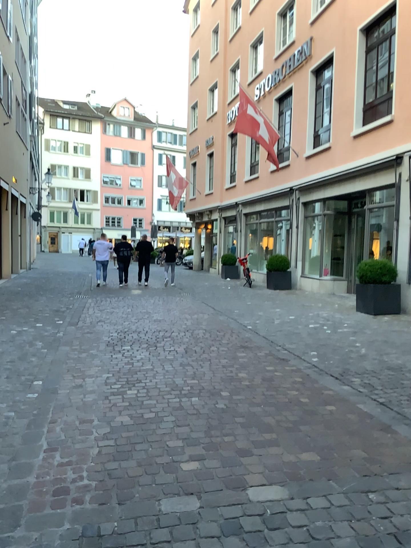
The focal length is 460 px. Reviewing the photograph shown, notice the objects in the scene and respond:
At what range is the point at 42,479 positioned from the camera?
2541 mm

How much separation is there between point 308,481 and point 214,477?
20.2 inches

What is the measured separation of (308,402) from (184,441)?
1291 mm

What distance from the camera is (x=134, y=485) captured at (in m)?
2.45

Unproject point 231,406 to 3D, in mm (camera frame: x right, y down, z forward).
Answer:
(212, 1109, 3645)

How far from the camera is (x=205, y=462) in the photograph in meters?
2.69

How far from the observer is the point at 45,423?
332 cm

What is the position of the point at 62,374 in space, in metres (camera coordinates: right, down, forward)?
(-1.42, 1.06, 4.54)

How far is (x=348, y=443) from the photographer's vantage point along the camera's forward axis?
3.00m

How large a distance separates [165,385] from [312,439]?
5.23 feet

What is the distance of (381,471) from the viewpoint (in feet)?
8.63

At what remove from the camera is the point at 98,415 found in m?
3.45

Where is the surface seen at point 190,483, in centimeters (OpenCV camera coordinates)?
(-8, 116, 246)

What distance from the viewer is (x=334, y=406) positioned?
12.2 feet

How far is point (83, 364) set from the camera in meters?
4.93
